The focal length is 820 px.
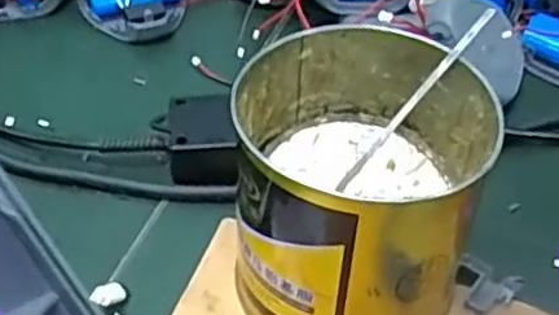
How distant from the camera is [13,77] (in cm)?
56.1

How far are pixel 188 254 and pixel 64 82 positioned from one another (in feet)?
0.56

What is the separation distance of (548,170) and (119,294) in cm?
27.4

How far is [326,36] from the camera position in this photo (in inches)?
16.36

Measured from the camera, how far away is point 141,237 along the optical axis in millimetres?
473

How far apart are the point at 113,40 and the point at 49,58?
4.6 centimetres

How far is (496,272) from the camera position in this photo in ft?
1.50

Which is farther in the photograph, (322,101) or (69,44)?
(69,44)

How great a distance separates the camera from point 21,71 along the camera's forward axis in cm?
56.6

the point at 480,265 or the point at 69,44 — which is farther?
the point at 69,44

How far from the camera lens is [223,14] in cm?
61.4

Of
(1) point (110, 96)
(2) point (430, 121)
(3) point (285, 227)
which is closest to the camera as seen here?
(3) point (285, 227)

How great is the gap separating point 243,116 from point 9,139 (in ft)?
0.61

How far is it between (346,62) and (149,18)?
199 mm

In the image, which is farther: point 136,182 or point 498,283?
point 136,182

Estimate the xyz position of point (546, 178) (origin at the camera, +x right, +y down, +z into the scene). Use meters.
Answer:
(0.167, 0.013, 0.510)

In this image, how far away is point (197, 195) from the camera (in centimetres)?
49.1

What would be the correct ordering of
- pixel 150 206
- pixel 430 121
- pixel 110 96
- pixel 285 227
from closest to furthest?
pixel 285 227 < pixel 430 121 < pixel 150 206 < pixel 110 96

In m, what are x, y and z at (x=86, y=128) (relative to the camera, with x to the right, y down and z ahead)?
(-0.125, -0.018, 0.531)

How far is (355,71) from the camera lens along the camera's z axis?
0.43m

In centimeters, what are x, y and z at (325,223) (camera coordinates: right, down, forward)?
(2.1, 3.1, 38.1)

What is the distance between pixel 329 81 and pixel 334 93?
0.01 meters

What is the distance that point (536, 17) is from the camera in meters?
0.59
